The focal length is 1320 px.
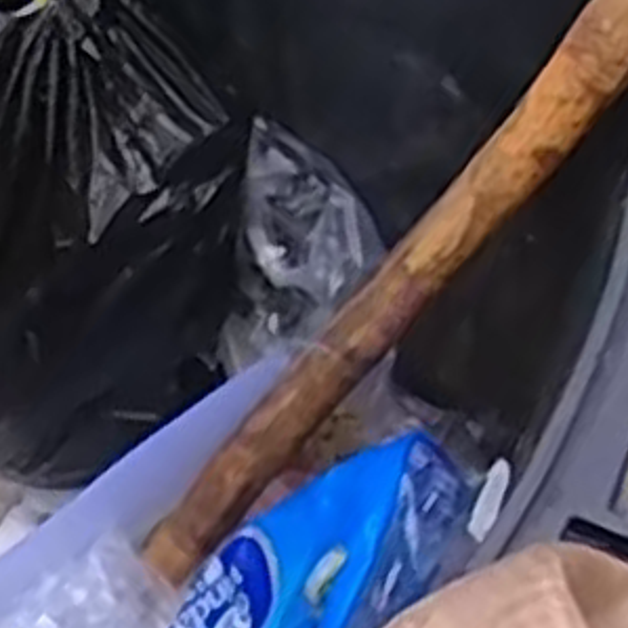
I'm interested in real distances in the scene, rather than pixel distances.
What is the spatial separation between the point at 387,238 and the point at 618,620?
0.464 metres

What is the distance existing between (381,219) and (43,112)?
0.224 meters

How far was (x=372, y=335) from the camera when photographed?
702 millimetres

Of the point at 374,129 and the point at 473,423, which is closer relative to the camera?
the point at 374,129

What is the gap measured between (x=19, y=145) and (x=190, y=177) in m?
0.097

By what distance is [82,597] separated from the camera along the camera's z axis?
2.347 ft

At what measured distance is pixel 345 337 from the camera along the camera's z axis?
2.322ft

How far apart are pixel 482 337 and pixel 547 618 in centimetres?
56.7

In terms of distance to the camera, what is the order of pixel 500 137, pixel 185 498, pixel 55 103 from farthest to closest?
pixel 185 498 → pixel 55 103 → pixel 500 137

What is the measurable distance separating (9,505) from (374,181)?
1.171 feet

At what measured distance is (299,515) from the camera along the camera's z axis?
0.659m

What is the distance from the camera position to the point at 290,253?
84.5 centimetres

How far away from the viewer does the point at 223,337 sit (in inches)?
36.47

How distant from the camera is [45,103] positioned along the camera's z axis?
2.357 feet

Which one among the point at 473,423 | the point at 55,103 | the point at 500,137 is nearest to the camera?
the point at 500,137

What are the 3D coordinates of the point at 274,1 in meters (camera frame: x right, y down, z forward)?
(-0.023, -0.178, 0.747)

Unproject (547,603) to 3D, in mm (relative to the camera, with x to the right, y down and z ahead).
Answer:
(54, 67, 317)

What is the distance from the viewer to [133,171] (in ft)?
2.391

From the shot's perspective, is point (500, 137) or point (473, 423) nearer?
point (500, 137)

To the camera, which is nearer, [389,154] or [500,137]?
[500,137]

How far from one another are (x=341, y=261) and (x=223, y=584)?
195 millimetres

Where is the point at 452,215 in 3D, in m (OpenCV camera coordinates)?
(0.069, -0.049, 0.665)

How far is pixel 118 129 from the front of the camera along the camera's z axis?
0.725 meters
